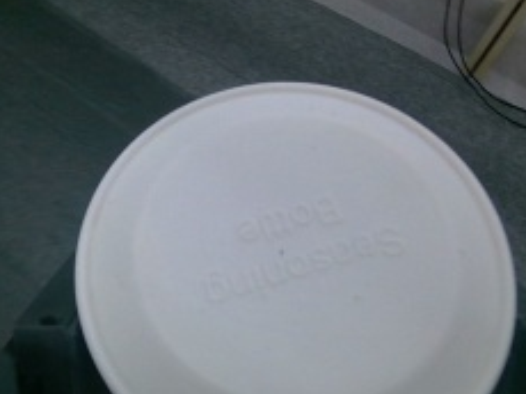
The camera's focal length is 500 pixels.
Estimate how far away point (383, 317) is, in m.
0.067
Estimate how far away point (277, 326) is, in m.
0.066
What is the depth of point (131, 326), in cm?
6.6
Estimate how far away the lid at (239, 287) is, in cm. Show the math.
Real size ≈ 6.2 cm
Edges: (76, 287), (513, 287)
Size in the image = 513 − 76 = 437 px
Depth = focal length × real size / size in the image = 500 × 6.2 / 437 = 7.1 cm
